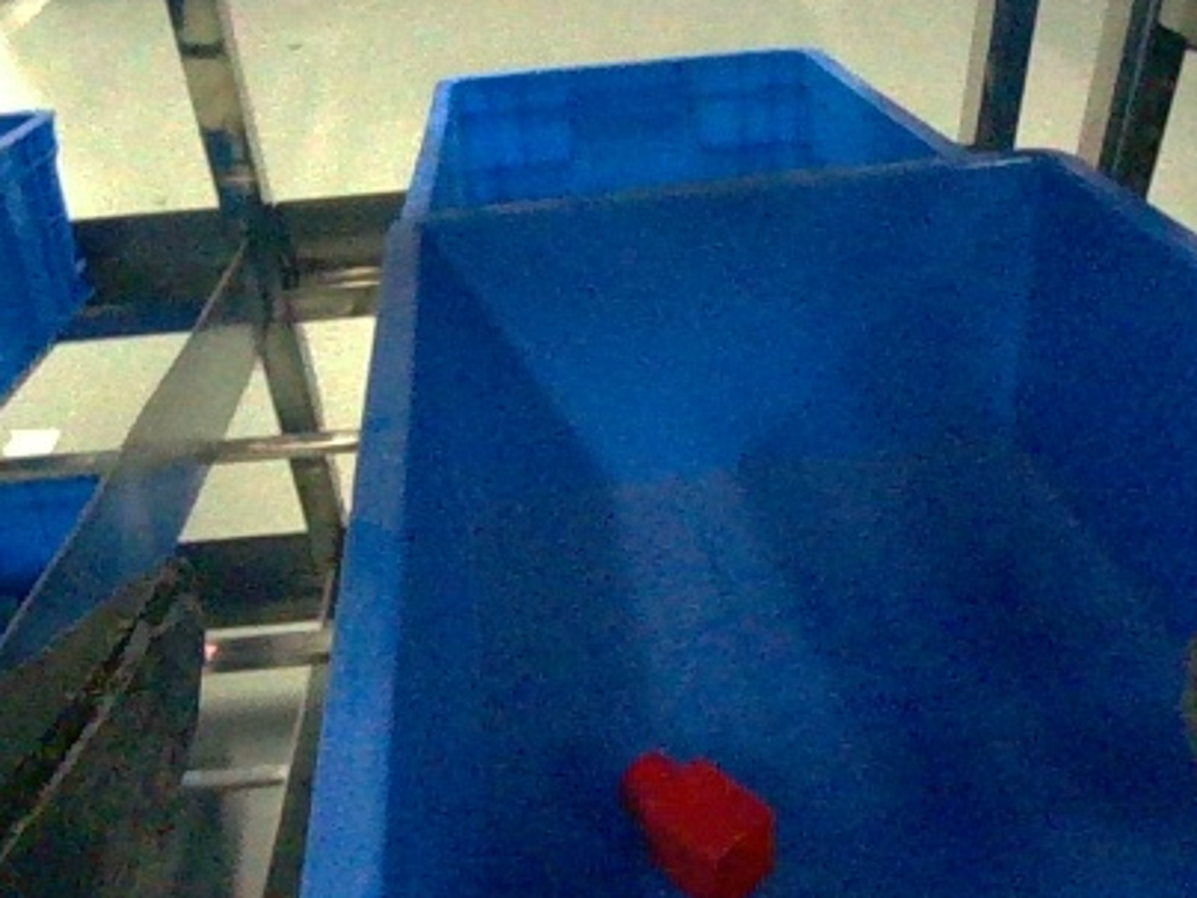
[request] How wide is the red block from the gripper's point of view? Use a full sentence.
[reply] In reality, the red block is 4.1 centimetres wide.
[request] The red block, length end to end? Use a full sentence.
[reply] The longest visible dimension of the red block is 6.2 centimetres.
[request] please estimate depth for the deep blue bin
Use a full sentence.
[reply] The deep blue bin is at a depth of 63.4 centimetres.
